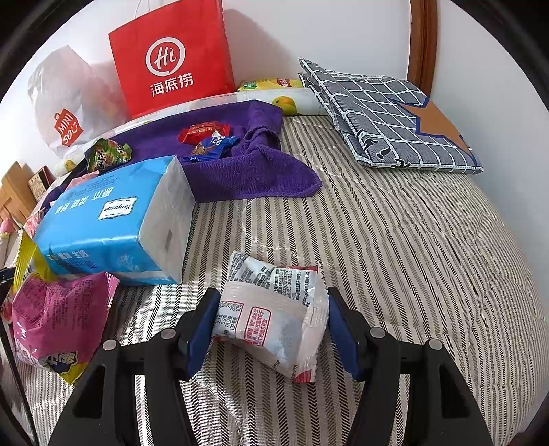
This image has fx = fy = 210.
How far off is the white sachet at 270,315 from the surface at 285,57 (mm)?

around 508 mm

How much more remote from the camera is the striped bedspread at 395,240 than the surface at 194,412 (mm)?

around 66 mm

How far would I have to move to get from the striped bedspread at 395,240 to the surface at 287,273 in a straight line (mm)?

around 95 mm

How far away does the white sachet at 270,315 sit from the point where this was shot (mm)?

around 98 mm

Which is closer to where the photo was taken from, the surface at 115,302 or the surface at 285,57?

the surface at 115,302

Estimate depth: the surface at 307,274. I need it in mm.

around 112 mm

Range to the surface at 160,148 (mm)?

around 262 mm

